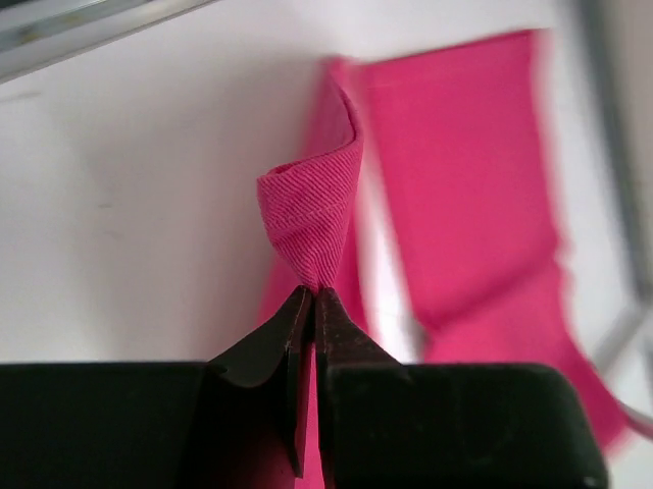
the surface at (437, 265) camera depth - 13.5 inches
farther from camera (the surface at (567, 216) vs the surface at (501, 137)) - the surface at (567, 216)
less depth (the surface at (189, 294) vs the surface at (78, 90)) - the surface at (78, 90)
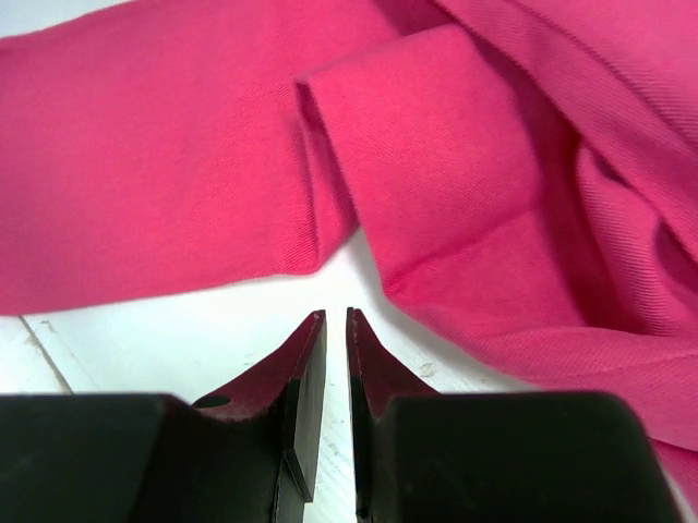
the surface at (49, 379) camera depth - 10.2 inches
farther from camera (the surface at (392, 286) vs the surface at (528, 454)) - the surface at (392, 286)
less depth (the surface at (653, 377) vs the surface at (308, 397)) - the surface at (308, 397)
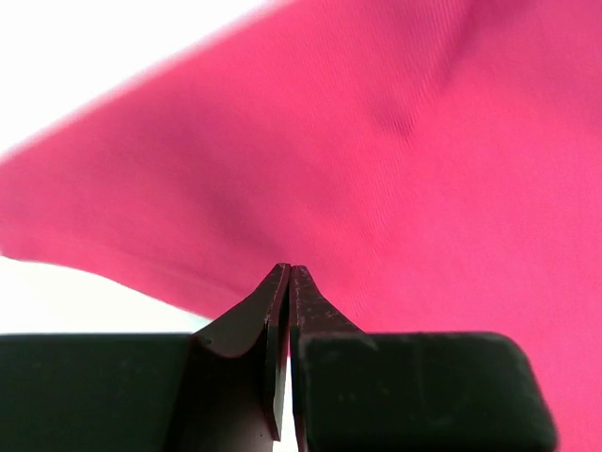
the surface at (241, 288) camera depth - 7.1 inches
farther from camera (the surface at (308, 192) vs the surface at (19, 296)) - the surface at (19, 296)
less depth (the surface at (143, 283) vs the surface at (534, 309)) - the surface at (534, 309)
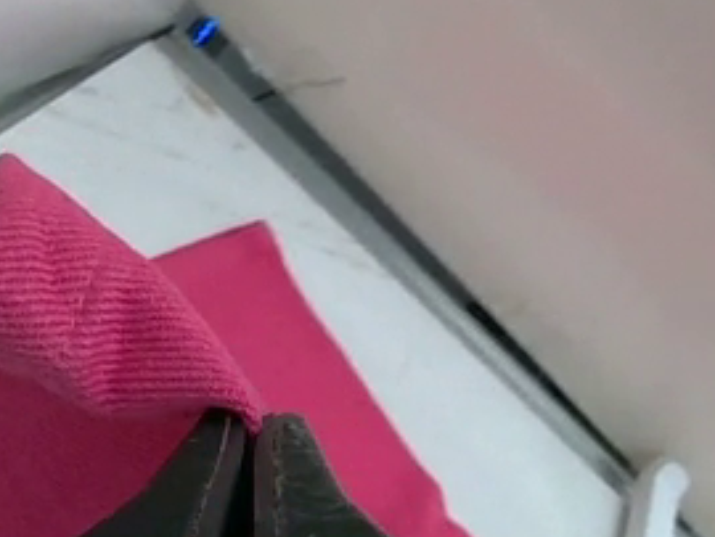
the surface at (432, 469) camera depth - 27.0 inches
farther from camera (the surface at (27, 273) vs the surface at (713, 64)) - the surface at (713, 64)
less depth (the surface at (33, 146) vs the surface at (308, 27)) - the surface at (33, 146)
